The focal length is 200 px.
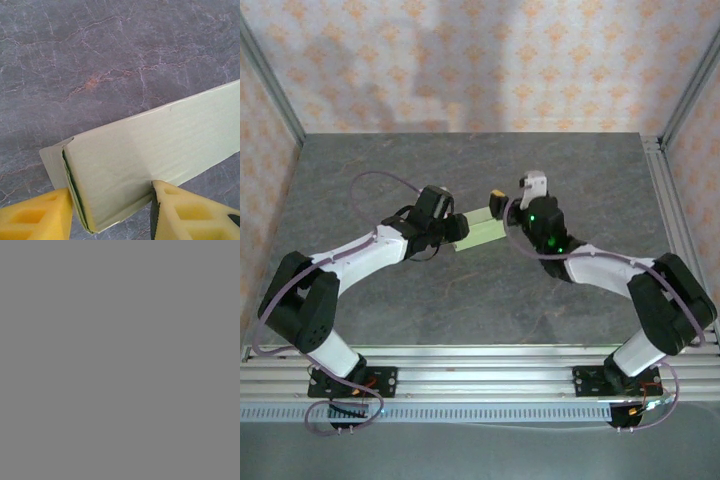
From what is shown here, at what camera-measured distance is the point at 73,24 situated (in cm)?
19.5

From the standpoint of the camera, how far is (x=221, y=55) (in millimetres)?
295

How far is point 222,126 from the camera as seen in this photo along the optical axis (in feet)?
0.403

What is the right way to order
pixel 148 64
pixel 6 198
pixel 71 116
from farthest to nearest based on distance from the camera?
pixel 148 64 → pixel 71 116 → pixel 6 198

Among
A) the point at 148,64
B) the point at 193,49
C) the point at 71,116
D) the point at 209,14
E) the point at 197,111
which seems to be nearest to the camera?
the point at 197,111

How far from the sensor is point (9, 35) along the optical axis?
0.546ft

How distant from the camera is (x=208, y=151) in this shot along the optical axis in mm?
115

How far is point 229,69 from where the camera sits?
30.0 centimetres

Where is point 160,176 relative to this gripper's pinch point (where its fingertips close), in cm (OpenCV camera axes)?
(2.5, -0.7, 0.5)

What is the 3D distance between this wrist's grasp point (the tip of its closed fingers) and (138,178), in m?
0.016

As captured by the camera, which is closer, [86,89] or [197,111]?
[197,111]

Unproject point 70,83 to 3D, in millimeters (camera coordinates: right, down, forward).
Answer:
(-48, -35, 187)

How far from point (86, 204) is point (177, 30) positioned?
0.251m

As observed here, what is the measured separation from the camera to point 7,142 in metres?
0.156

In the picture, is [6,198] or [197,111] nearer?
[197,111]

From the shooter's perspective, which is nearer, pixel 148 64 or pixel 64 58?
pixel 64 58

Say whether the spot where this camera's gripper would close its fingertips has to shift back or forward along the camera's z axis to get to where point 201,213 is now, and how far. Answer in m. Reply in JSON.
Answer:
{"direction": "back", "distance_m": 0.023}

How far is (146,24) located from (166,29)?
1.18 inches

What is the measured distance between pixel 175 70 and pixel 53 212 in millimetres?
226

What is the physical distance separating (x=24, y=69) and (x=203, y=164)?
0.520 feet

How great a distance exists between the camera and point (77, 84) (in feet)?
0.622

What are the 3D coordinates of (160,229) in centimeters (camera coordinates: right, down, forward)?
(1.4, 3.9, 7.1)

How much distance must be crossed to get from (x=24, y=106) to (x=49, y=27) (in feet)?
0.266

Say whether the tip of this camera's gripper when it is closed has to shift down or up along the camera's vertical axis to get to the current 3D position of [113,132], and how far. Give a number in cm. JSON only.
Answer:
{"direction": "up", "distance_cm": 2.9}

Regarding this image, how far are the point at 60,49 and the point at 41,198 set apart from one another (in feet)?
0.493

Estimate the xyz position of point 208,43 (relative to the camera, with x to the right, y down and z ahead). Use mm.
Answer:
(125, -109, 286)

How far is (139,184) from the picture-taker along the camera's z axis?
0.093 m
